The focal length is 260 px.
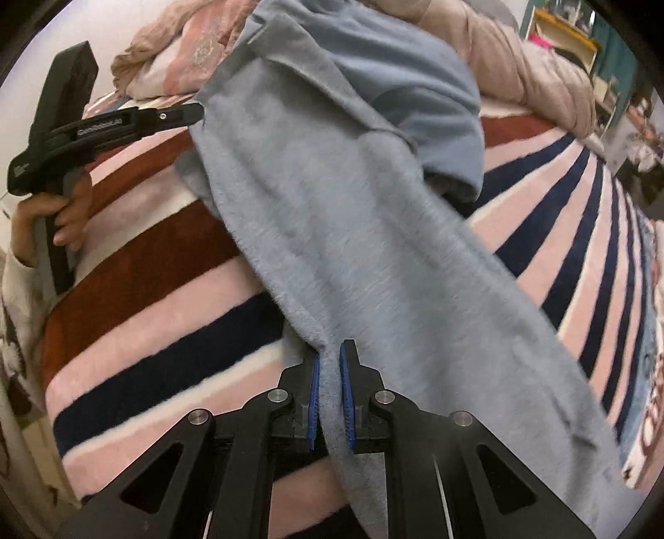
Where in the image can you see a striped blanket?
(166,265)

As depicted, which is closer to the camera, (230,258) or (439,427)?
(439,427)

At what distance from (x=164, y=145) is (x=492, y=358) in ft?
1.238

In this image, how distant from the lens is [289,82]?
0.155 metres

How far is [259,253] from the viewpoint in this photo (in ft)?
0.477

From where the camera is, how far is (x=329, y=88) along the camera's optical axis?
0.495ft

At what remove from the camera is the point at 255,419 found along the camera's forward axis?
67mm

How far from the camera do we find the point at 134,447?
0.330 feet

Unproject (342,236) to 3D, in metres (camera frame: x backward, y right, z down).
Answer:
(-0.149, 0.010, -0.027)

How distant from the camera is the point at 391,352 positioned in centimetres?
13.4

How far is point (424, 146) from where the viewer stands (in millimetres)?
182

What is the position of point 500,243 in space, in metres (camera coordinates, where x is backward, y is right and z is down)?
(-0.186, 0.155, -0.035)

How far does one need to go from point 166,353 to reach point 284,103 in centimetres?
19.5

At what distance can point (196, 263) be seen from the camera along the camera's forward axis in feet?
0.523

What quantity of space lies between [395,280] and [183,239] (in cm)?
15.1

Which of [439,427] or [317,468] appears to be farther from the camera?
[317,468]

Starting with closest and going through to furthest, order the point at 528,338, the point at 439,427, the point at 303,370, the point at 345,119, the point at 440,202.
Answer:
the point at 439,427, the point at 303,370, the point at 528,338, the point at 345,119, the point at 440,202

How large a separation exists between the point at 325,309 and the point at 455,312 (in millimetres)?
79
